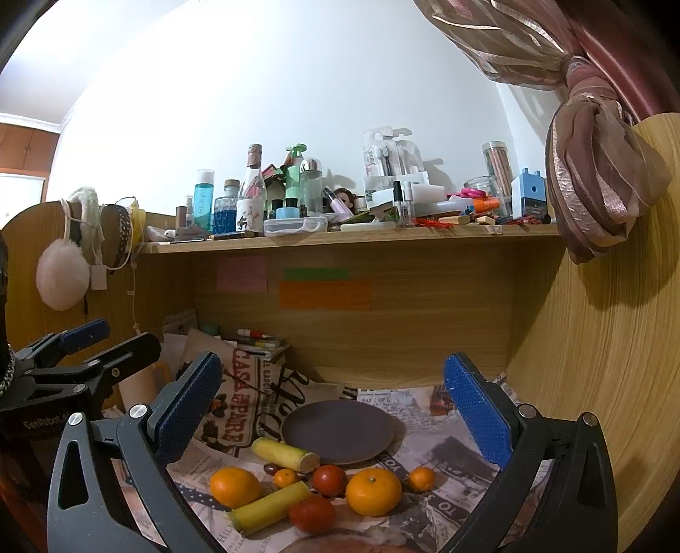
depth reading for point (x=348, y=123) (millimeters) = 534
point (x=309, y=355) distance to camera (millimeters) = 584
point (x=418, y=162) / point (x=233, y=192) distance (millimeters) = 354
